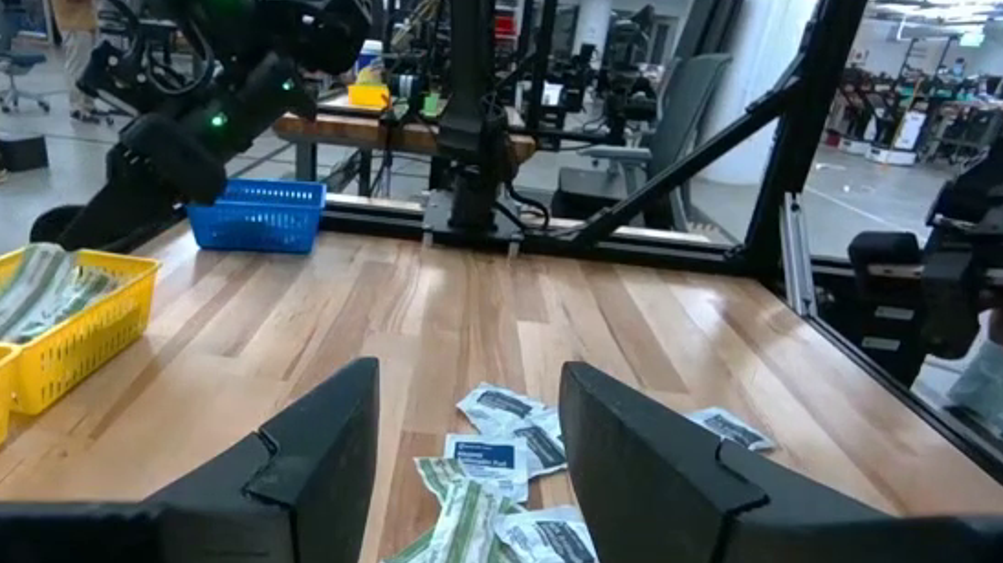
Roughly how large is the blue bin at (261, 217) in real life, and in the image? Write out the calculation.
Physical size ≈ 14.3 cm
Opposite edges: (187, 212), (319, 218)
Apparent size = √((319 − 187)² + (218 − 212)²) = 132 px
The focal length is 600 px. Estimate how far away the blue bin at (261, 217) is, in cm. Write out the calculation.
Distance = focal length × physical size / apparent size = 600 × 14.3 / 132 = 65.0 cm
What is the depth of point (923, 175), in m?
3.971
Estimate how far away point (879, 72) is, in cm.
377.4
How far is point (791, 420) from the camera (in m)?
0.448
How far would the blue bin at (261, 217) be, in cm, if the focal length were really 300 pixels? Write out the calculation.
Distance = focal length × physical size / apparent size = 300 × 14.3 / 132 = 32.5 cm
